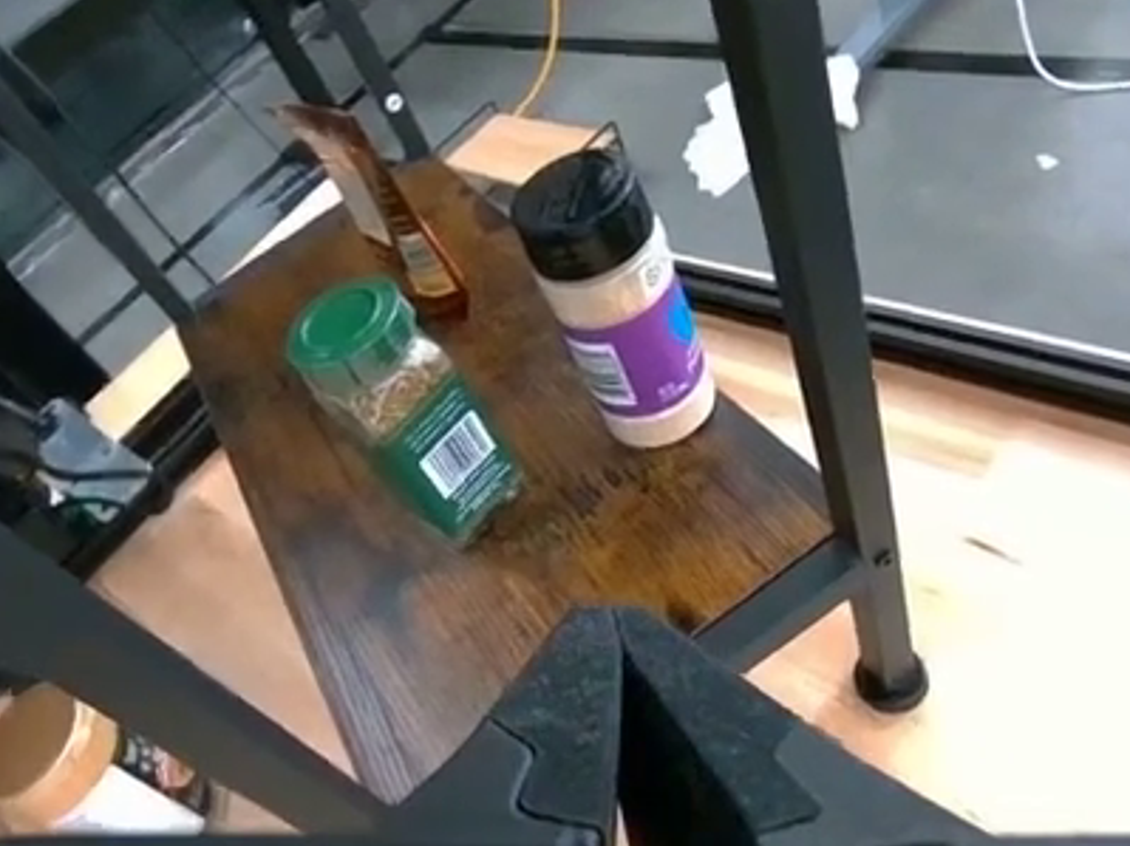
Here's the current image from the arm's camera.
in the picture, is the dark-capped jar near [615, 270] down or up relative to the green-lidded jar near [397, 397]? up
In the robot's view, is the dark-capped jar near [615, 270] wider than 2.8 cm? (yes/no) yes
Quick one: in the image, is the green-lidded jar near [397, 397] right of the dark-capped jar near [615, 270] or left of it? left
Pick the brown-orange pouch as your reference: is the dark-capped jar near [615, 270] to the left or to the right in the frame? right
